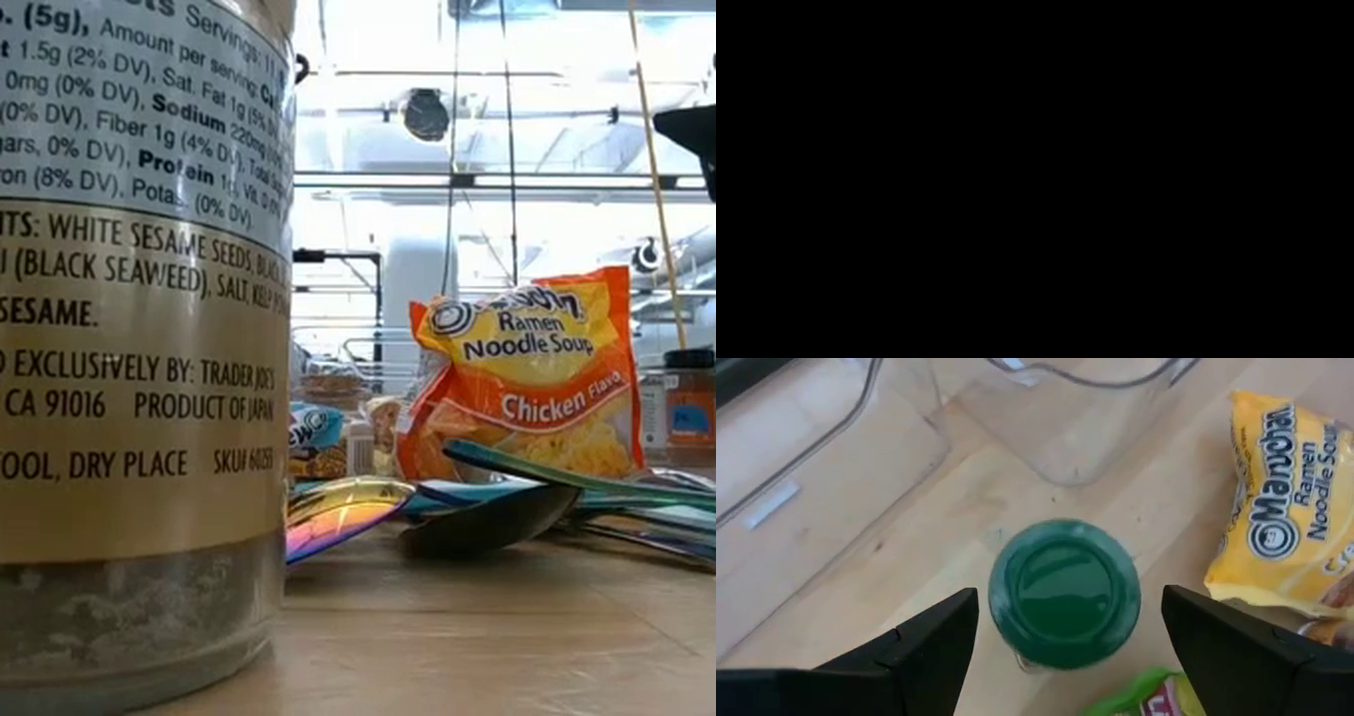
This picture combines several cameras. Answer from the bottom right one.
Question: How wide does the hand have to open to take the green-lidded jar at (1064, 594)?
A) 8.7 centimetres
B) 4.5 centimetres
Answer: B

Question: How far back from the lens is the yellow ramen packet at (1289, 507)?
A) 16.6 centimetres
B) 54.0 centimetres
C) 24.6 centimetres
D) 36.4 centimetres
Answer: A

